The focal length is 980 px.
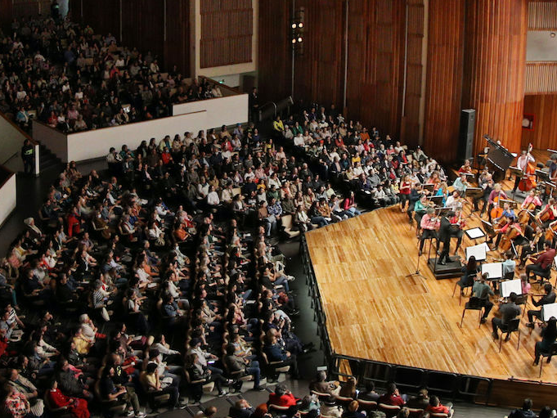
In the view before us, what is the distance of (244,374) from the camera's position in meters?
8.75

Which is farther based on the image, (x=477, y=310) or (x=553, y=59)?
(x=553, y=59)

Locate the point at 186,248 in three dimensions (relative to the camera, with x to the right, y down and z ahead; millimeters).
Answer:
(-1065, 442, 11458)

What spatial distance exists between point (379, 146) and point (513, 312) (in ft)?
22.7

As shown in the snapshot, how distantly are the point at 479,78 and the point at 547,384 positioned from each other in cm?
846

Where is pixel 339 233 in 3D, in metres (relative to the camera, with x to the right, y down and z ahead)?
(0.80, 0.31, 13.14)

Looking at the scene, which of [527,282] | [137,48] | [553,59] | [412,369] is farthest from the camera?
[137,48]

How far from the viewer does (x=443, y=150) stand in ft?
55.5

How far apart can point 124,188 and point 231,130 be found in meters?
3.54

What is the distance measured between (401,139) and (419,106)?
2.32 ft

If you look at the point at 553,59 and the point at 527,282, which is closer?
the point at 527,282

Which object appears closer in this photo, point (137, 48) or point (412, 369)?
point (412, 369)

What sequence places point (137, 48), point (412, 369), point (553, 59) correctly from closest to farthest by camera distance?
point (412, 369) → point (553, 59) → point (137, 48)

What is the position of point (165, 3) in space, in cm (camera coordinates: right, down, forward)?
(-226, -412, 1939)

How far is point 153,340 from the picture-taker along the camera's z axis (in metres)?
8.93

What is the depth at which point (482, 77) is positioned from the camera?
53.6 ft

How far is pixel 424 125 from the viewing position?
55.8 feet

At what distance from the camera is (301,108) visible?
1845 centimetres

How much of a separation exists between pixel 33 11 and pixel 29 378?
15161 mm

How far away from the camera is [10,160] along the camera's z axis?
14752mm

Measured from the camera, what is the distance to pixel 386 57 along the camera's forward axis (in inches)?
683

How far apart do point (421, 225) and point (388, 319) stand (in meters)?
1.87

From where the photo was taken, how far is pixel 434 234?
12045 mm
